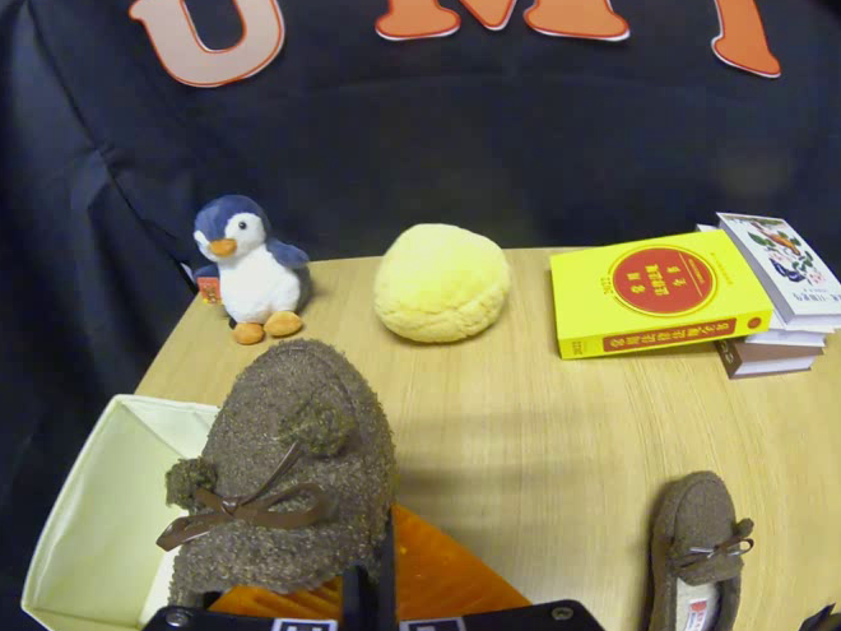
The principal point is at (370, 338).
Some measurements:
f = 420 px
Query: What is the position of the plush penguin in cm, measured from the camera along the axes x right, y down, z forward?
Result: -16.7, -10.9, 54.4
